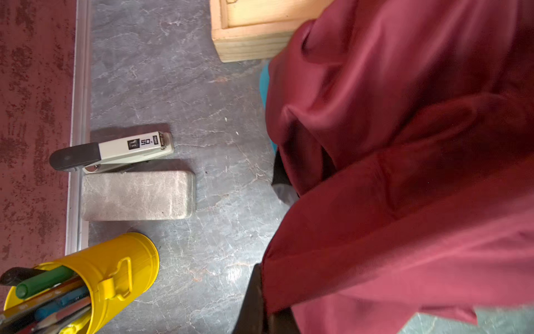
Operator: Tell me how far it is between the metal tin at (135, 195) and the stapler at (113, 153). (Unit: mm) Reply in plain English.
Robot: distance from the metal tin at (135, 195) to the stapler at (113, 153) is roughly 63 mm
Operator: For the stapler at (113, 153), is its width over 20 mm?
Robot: yes
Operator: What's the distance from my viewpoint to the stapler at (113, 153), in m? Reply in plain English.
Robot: Looking through the camera, the stapler at (113, 153) is about 0.265 m away.
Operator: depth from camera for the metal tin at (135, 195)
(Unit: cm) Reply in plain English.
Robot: The depth of the metal tin at (135, 195) is 27.2 cm.
